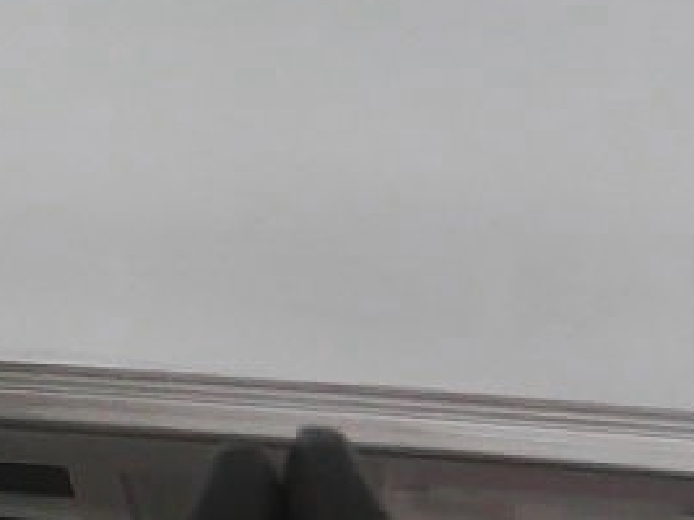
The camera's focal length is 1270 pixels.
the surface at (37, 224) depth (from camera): 15 inches
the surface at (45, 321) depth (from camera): 15 inches
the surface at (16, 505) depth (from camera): 20 inches
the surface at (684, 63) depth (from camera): 13 inches
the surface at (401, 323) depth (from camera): 15 inches
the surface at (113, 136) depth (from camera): 14 inches
